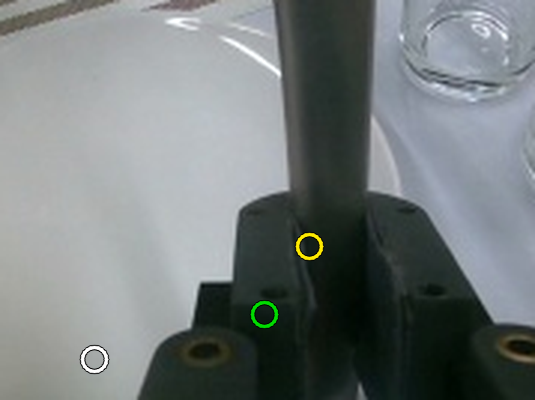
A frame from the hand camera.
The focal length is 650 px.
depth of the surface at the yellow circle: 10 centimeters.
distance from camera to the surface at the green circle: 8 centimeters.
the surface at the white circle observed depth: 21 centimeters.
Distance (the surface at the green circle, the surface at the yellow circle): 2 centimeters.
